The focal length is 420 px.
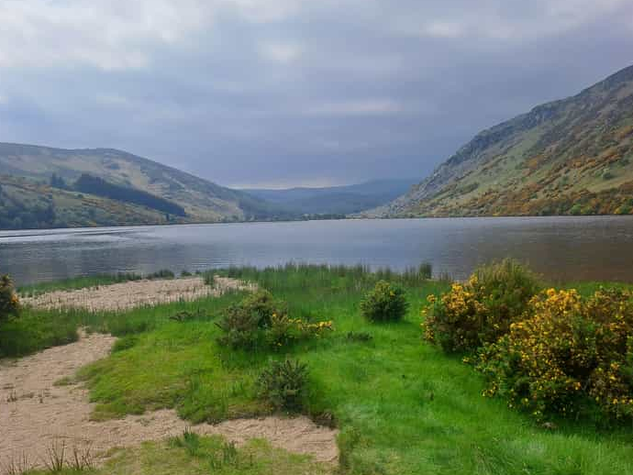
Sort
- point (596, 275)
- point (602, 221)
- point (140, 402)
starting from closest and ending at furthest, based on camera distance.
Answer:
1. point (140, 402)
2. point (596, 275)
3. point (602, 221)

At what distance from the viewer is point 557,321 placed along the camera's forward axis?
6.64 m

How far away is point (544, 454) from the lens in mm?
4902

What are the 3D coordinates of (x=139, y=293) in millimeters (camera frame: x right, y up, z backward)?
(-9078, -2914, -21642)

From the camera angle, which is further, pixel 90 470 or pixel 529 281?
pixel 529 281

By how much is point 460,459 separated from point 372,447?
1089mm

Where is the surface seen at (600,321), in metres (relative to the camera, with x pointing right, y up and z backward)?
(4.47, -1.33, -6.59)

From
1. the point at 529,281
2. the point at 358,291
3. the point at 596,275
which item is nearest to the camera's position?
the point at 529,281

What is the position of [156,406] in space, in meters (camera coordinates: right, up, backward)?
(-2.88, -3.05, -7.58)

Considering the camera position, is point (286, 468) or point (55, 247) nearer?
point (286, 468)

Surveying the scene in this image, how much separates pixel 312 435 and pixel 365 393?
1.30 meters

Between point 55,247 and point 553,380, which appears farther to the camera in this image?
point 55,247

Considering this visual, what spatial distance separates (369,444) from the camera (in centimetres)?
560

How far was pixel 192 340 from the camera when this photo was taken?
11204 millimetres

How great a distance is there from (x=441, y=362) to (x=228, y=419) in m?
4.25

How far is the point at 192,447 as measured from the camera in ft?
19.1

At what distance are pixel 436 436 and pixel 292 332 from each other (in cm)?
512

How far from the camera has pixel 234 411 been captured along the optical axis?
7096 mm

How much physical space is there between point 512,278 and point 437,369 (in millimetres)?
3077

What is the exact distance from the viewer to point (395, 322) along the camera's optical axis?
11713 mm

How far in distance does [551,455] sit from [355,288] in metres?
14.0

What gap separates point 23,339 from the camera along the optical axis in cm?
1210

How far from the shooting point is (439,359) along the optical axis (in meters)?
8.58
